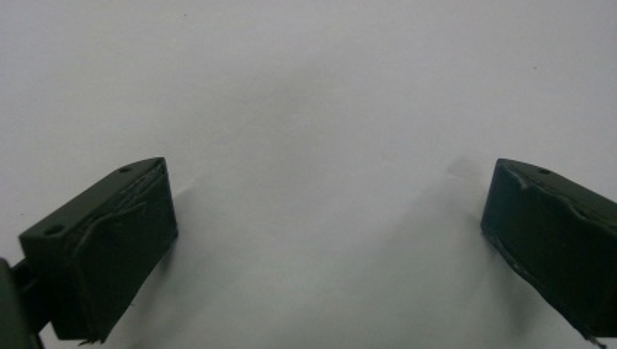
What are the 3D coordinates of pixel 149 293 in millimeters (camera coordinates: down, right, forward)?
(34, -46, 91)

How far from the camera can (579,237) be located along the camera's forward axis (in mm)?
60

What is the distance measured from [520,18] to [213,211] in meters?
0.149

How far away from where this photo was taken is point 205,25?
130mm

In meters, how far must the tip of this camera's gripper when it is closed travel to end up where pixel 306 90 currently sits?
0.036

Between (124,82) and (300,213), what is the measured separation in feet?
0.275

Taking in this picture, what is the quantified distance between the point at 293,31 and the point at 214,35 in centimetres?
3.2

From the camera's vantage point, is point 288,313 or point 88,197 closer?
point 88,197

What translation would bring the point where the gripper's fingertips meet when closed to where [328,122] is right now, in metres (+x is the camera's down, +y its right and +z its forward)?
(-0.020, -0.003, 0.002)

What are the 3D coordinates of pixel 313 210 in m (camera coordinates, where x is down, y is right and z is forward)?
(0.011, 0.002, 0.101)

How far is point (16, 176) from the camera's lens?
104 millimetres

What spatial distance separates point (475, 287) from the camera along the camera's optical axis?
0.305 feet

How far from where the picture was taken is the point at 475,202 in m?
0.103

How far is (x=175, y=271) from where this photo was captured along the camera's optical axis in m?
0.093

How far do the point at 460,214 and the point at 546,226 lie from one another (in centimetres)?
3.5

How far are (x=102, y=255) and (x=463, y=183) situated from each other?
10.2cm

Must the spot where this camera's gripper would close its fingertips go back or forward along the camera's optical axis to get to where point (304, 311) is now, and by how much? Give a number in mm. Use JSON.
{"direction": "back", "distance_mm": 22}

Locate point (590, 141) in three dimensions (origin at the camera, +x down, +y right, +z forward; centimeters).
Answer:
(-1.2, 10.1, 11.2)

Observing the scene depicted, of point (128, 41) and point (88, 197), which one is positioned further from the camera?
point (128, 41)

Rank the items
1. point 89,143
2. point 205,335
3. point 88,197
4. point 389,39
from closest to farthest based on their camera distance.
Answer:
1. point 88,197
2. point 205,335
3. point 89,143
4. point 389,39

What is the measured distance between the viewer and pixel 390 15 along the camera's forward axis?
134mm

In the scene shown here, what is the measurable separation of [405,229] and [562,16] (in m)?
0.122

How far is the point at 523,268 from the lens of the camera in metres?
0.074

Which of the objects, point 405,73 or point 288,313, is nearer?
point 288,313

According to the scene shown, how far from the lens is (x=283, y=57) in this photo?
124mm

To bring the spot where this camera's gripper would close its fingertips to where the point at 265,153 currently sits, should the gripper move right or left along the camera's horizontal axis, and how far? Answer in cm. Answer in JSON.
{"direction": "left", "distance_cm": 2.5}

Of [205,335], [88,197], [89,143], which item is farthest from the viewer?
[89,143]
